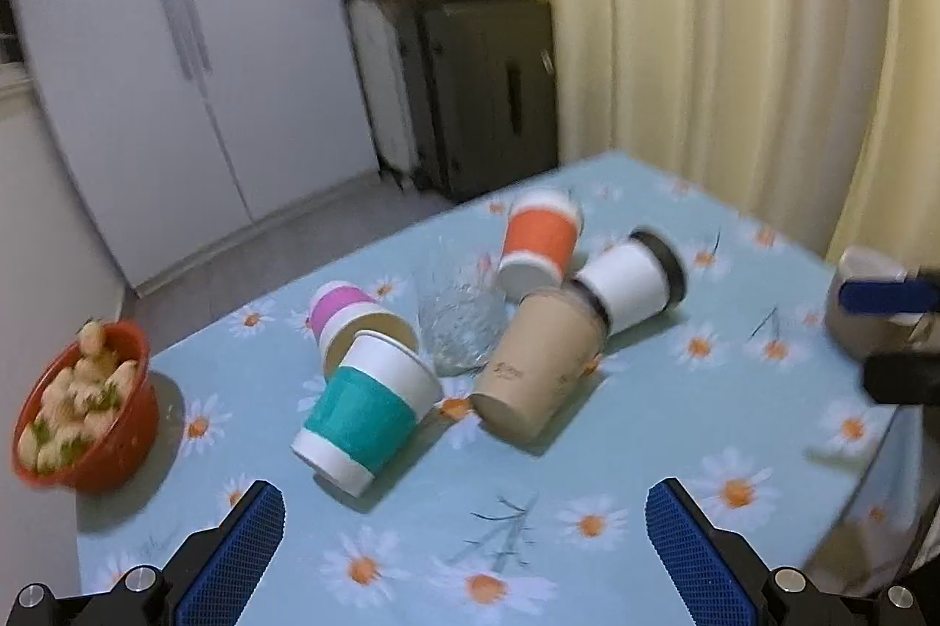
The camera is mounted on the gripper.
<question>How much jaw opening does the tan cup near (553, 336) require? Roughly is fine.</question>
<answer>~56 mm</answer>
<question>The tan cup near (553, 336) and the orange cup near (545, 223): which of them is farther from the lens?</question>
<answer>the orange cup</answer>
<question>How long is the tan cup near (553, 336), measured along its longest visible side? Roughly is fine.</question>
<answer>~107 mm</answer>
